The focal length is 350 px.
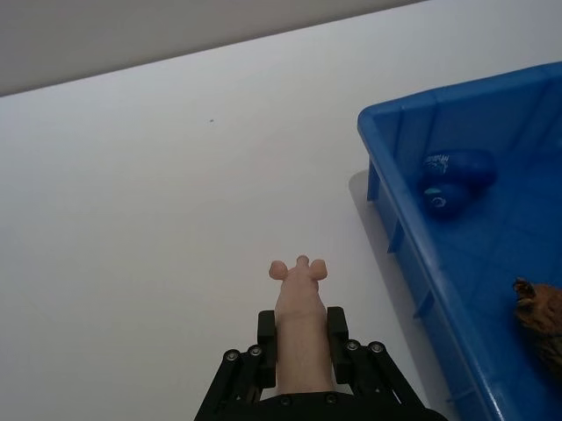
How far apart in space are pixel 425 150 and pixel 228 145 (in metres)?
0.166

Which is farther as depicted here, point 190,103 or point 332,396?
point 190,103

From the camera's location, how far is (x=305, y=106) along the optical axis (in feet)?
1.093

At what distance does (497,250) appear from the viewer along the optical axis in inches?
8.69

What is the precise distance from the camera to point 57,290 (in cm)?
24.9

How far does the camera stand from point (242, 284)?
236 millimetres

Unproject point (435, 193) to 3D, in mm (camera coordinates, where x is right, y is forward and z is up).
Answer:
(101, 227, 8)

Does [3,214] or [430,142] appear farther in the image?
[3,214]

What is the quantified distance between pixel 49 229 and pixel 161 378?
0.164 meters

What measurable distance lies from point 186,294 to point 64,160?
0.199 meters

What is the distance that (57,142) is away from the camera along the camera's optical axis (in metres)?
0.345

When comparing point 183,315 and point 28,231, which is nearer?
point 183,315

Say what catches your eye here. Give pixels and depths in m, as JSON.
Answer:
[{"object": "dark blue rounded doll", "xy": [452, 180], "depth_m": 0.225}, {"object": "bright blue box", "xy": [492, 290], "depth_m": 0.206}, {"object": "brown toy animal", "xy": [540, 317], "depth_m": 0.173}, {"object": "pale pink pig-like doll", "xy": [300, 329], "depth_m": 0.159}]

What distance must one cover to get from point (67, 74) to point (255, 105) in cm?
25.5

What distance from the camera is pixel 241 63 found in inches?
15.23

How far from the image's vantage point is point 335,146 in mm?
298

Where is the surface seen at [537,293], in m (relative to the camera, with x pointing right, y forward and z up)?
(0.133, 0.179, -0.046)

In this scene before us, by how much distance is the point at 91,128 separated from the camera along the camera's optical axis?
351 mm
